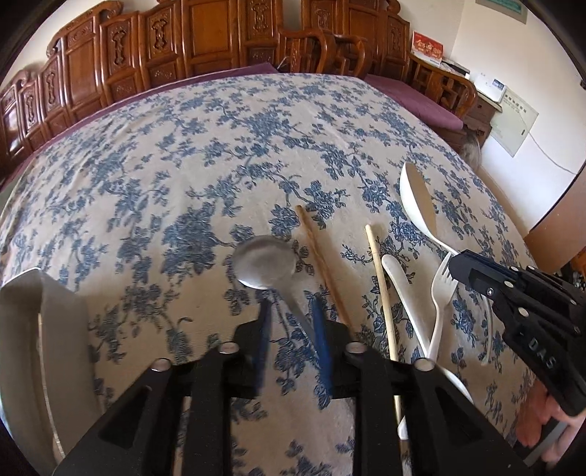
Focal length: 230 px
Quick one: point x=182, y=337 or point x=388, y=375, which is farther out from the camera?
Comparing how far point x=388, y=375 and point x=182, y=337 are from the camera, the farther is point x=182, y=337.

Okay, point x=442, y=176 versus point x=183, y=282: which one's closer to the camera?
Comparing point x=442, y=176 and point x=183, y=282, the smaller distance from the camera belongs to point x=183, y=282.

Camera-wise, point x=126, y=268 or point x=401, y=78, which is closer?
The nearer to the camera, of point x=126, y=268 and point x=401, y=78, is point x=126, y=268.

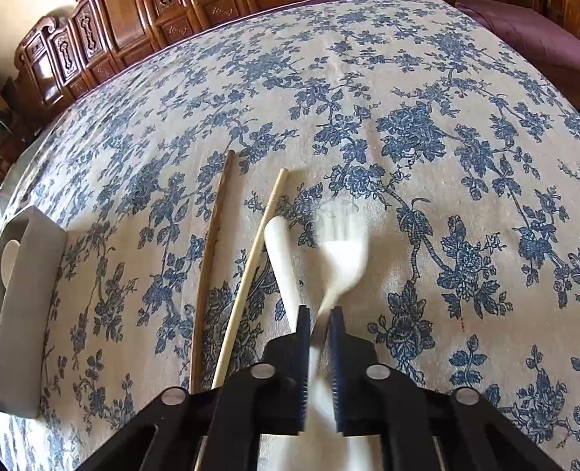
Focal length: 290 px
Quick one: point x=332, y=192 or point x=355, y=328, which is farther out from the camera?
Comparing how far point x=355, y=328 and point x=332, y=192 are from the camera, the farther is point x=332, y=192.

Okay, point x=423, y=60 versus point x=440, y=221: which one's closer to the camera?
Comparing point x=423, y=60 and point x=440, y=221, the smaller distance from the camera belongs to point x=440, y=221.

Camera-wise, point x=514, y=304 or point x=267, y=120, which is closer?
The nearer to the camera, of point x=514, y=304 and point x=267, y=120, is point x=514, y=304.

